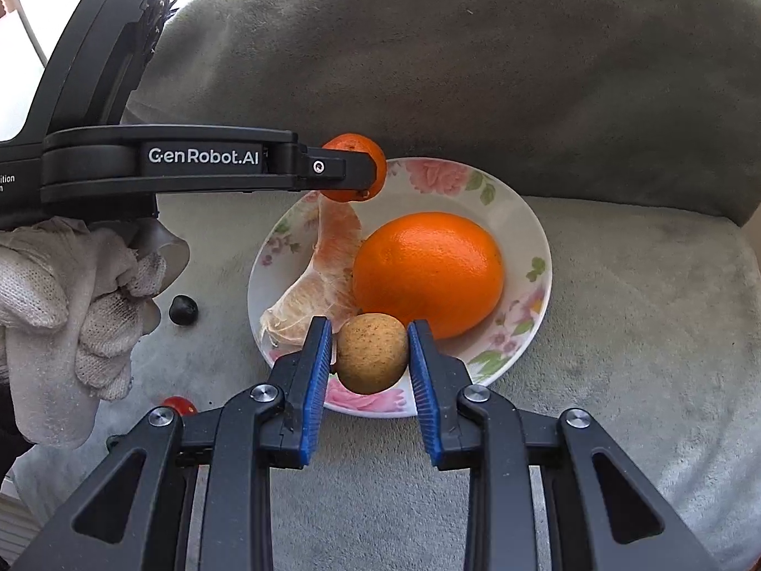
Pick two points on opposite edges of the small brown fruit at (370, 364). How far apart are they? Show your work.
Real size ≈ 2.9 cm
Endpoints: (370, 313), (370, 395)
Apparent size = 395 − 313 = 82 px
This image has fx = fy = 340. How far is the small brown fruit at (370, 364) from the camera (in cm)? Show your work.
Depth = focal length × real size / apparent size = 340 × 2.9 / 82 = 12.0 cm
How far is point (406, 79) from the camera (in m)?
0.197
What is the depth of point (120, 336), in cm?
10.5
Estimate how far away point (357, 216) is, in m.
0.247
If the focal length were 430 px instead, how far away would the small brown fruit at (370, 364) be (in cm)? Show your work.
Depth = focal length × real size / apparent size = 430 × 2.9 / 82 = 15.2 cm
